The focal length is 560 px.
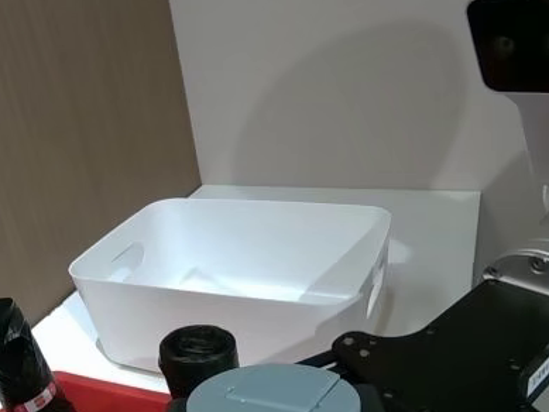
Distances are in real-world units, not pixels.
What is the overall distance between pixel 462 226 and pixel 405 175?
0.153 meters

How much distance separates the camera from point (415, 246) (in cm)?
76.4

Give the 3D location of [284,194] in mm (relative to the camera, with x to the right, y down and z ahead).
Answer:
(17, -20, 983)

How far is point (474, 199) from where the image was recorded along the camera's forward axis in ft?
2.872

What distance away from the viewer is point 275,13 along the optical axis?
88.3cm

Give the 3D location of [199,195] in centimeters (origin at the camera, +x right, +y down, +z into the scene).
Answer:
(-13.7, -1.9, 101.5)

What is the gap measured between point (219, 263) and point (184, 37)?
43.9cm

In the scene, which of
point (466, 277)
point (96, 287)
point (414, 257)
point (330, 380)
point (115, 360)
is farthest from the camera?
point (414, 257)

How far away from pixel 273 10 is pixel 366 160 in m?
0.281

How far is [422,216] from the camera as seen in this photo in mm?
842

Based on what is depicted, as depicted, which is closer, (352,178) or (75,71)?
(75,71)

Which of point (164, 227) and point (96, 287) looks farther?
point (164, 227)

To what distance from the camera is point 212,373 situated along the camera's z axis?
323 millimetres

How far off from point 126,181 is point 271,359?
44.4 centimetres

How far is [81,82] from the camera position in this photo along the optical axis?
74.0 cm

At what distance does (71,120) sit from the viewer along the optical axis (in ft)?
2.377

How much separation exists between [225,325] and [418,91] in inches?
20.92

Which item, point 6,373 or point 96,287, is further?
point 96,287

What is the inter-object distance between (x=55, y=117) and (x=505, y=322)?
62.1 centimetres

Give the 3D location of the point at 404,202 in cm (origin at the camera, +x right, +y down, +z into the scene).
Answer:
(20.4, -0.5, 88.9)

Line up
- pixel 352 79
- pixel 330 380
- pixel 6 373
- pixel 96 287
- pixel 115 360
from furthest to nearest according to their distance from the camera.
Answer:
pixel 352 79 > pixel 115 360 > pixel 96 287 > pixel 6 373 > pixel 330 380

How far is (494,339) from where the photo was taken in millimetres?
219

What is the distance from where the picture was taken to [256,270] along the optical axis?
69.5 cm
